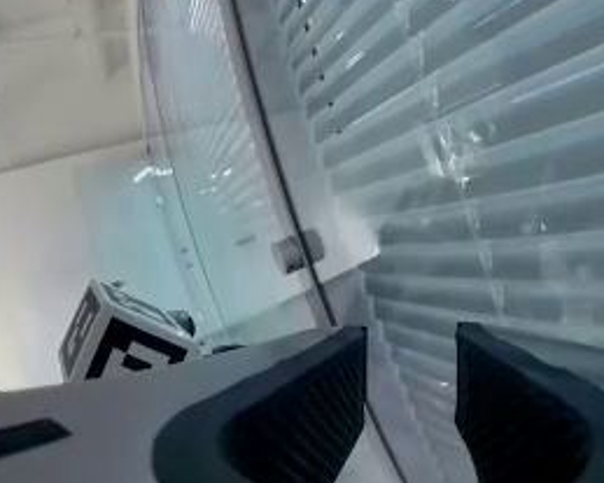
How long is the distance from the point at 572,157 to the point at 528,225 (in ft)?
0.132

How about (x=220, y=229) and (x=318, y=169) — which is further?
(x=220, y=229)

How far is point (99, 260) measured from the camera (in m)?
3.002

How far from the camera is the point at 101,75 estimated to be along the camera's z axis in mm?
2080

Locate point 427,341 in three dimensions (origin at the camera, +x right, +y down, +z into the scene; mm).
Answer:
(87, 75, 247)

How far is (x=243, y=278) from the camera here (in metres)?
0.694

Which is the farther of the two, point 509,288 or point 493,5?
point 509,288

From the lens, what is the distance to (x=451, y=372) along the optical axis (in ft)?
0.769

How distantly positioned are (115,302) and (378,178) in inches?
7.30

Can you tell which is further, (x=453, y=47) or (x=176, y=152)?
(x=176, y=152)

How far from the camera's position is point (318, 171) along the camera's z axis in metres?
0.294

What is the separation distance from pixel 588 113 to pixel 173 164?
1.341 metres

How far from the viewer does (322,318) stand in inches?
12.80

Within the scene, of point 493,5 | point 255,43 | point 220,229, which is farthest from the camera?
point 220,229

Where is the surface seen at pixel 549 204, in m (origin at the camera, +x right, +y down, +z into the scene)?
(0.101, -0.012, 0.123)

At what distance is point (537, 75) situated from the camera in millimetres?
104

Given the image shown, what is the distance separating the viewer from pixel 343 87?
22.8 cm

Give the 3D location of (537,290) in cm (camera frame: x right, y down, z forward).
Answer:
(10.8, 2.9, 14.4)

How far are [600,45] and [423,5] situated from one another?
3.66 inches

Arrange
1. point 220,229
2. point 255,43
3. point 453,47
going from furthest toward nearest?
point 220,229
point 255,43
point 453,47

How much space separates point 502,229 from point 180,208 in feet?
4.827

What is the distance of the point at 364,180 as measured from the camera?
0.803 feet

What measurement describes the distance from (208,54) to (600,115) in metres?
0.475
